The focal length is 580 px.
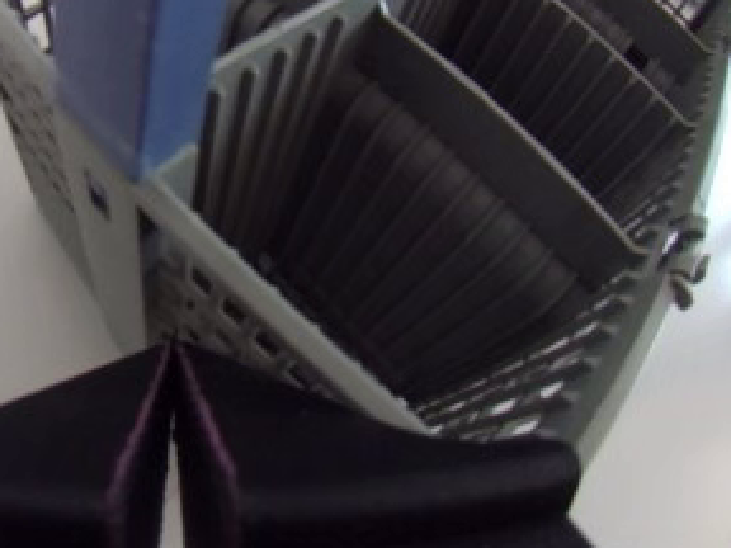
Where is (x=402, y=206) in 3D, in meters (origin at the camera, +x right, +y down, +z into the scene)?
(0.010, -0.018, 0.157)

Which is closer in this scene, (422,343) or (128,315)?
(128,315)

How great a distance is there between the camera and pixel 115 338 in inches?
6.35

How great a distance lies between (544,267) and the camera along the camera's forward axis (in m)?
0.15

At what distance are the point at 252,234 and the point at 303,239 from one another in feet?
0.06

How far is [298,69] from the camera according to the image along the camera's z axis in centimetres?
12.8

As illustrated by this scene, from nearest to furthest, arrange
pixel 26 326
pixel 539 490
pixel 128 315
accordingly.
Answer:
1. pixel 539 490
2. pixel 128 315
3. pixel 26 326

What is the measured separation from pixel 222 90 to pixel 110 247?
0.04m

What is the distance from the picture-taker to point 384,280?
172mm

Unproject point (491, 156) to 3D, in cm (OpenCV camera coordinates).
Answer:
(3.3, -2.9, 14.5)

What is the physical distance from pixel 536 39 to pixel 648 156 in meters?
0.05

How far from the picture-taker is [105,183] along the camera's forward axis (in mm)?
96

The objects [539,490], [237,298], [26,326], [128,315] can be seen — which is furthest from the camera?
[26,326]

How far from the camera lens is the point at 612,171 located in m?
0.18

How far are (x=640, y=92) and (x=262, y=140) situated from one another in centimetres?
12.2

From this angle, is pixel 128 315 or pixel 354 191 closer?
pixel 128 315

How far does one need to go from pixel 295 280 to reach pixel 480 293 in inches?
2.55

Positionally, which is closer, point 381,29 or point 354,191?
point 381,29

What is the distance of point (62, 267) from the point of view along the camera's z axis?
0.17m

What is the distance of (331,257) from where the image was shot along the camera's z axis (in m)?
0.18

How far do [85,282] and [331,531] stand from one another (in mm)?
157

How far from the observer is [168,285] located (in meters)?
0.11

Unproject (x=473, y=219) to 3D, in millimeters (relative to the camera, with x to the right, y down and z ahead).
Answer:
(29, -13, 151)
